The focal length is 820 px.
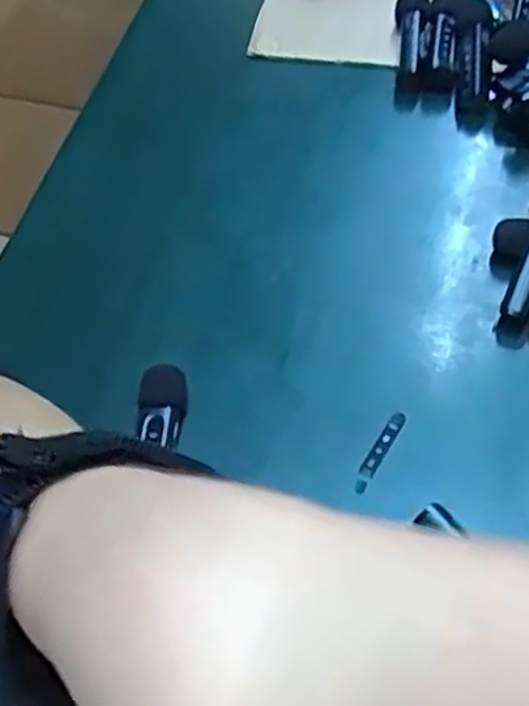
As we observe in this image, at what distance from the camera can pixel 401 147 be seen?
427 mm

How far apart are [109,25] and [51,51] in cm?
7.2

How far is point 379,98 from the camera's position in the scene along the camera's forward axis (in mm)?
453

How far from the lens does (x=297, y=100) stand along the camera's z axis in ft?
1.49

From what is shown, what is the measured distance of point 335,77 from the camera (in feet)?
1.51

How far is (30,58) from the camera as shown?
29.95 inches

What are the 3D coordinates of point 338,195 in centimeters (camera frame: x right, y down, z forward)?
(3.8, -8.1, 41.9)

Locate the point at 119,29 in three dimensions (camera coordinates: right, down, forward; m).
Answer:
(-0.126, -0.283, 0.707)

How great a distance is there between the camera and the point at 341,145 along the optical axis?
0.43 m

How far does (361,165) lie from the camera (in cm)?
42.4

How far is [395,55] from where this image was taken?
0.46 m

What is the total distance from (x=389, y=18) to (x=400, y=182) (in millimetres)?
120

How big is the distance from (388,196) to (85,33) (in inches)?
17.21

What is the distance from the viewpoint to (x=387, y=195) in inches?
16.06

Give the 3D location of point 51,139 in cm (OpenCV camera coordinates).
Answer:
(-22.4, -22.6, 86.0)
